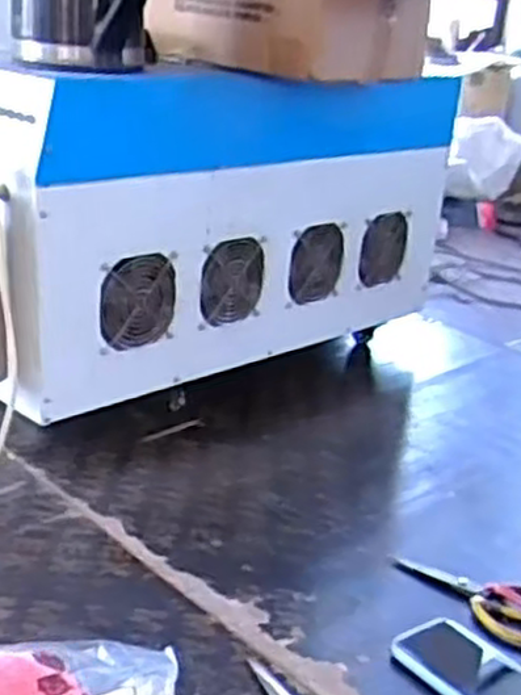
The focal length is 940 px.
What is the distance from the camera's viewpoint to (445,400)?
1564mm

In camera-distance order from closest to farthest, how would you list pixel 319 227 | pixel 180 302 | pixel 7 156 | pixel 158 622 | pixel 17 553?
pixel 158 622 → pixel 17 553 → pixel 7 156 → pixel 180 302 → pixel 319 227

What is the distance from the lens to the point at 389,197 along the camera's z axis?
1.41 m

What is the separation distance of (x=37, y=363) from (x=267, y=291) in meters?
0.36

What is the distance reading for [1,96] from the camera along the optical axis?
1.03 meters

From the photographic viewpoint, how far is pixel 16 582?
878mm

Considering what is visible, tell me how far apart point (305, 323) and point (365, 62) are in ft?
1.19

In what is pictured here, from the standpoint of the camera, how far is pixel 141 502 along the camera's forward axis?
1017mm

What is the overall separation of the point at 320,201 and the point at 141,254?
1.034 feet

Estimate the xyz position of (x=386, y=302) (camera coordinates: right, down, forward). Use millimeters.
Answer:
(197, -68, 1484)

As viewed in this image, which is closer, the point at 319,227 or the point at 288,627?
the point at 288,627

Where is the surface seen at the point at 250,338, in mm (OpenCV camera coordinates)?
(-15, -11, 1288)

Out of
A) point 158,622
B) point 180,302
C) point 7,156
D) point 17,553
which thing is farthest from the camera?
point 180,302

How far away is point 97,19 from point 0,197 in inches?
8.33

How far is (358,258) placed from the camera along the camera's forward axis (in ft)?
4.63

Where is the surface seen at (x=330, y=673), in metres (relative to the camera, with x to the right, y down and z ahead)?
(0.059, 0.276, 0.772)

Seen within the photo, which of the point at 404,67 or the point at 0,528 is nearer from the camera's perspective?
the point at 0,528

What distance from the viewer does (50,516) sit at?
96.6 cm

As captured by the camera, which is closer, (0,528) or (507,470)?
(0,528)

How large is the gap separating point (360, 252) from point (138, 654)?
792mm

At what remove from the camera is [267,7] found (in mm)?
1123

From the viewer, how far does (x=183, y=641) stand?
799 millimetres

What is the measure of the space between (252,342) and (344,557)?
41.4cm
